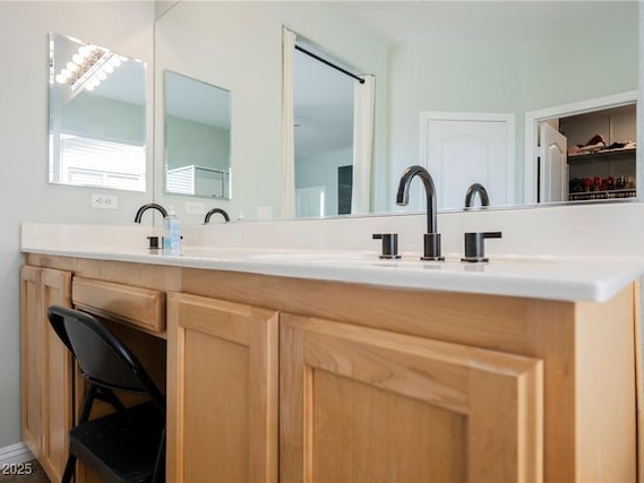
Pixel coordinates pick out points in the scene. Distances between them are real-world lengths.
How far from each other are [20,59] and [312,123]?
133cm

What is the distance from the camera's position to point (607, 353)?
22.3 inches

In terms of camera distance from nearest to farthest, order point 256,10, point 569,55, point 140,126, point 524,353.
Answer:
point 524,353 < point 569,55 < point 256,10 < point 140,126

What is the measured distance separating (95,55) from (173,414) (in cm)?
189

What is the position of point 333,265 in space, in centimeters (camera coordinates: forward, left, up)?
(63, -2, -4)

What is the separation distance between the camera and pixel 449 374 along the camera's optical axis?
49cm

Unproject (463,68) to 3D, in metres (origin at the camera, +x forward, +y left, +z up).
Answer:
(1.12, -0.40, 0.48)

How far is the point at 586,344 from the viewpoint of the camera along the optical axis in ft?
1.51

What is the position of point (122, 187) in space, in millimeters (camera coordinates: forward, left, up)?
(2114, 1032, 282)

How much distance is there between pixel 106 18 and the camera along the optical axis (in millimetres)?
2057

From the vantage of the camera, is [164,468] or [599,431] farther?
[164,468]

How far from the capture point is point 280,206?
1644 mm

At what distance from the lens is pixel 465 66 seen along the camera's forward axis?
1.11 metres

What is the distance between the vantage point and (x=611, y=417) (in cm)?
60

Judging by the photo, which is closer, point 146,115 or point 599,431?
point 599,431

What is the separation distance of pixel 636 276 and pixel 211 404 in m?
0.80

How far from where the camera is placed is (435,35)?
120 centimetres

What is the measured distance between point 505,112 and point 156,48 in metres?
1.97

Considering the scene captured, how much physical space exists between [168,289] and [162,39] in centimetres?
181

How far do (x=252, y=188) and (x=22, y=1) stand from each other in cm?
128

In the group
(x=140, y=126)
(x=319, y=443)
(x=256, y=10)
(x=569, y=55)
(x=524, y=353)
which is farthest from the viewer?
(x=140, y=126)

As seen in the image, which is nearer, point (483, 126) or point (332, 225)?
point (483, 126)

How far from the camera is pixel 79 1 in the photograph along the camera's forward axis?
6.41 ft
